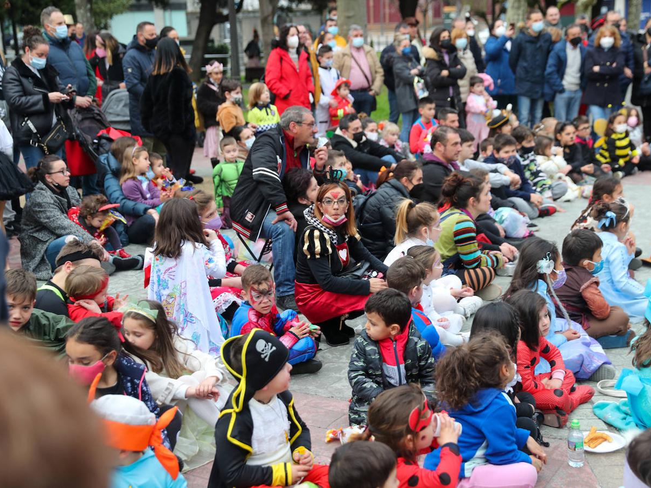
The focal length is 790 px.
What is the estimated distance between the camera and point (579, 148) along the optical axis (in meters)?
10.9

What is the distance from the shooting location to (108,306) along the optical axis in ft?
16.5

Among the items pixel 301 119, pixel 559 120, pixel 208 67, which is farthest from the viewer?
pixel 559 120

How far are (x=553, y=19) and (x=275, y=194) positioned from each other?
9.34m

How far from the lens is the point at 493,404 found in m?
3.61

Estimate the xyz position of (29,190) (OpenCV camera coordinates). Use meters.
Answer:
(-2.71, -0.49, 7.23)

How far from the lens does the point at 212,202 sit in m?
6.72

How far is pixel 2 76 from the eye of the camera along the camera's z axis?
8.26 metres

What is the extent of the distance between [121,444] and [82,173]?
247 inches

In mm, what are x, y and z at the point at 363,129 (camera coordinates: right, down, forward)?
(494, -1480, 10169)

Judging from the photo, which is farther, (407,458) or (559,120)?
(559,120)

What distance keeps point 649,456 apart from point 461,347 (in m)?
1.04

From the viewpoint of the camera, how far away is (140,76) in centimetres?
1027

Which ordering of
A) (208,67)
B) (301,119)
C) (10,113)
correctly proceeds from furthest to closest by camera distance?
1. (208,67)
2. (10,113)
3. (301,119)

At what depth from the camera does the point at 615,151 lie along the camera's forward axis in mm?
11407

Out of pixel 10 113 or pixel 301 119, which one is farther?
pixel 10 113

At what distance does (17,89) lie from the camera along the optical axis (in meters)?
8.04

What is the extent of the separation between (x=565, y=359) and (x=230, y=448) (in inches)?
103

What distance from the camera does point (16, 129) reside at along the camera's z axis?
325 inches

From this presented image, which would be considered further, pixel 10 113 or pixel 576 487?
pixel 10 113

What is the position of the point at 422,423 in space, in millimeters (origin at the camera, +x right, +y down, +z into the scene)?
(404, 745, 3265)

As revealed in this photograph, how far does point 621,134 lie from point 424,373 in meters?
8.21

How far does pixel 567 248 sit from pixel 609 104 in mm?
7758
